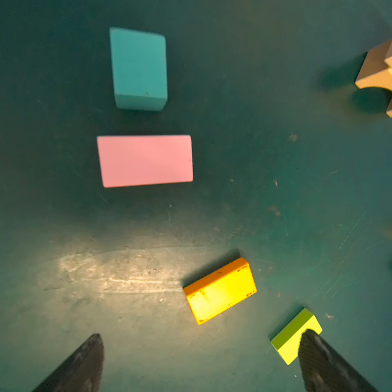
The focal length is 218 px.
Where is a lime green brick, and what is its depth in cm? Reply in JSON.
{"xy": [292, 334], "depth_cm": 21.9}
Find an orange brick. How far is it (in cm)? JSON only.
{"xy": [220, 290], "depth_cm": 18.0}
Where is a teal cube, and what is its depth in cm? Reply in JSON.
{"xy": [138, 67], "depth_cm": 12.0}
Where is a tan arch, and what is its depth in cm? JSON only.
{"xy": [380, 85], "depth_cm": 18.5}
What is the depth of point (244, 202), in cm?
18.7
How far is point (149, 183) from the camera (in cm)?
14.7
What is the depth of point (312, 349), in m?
0.082
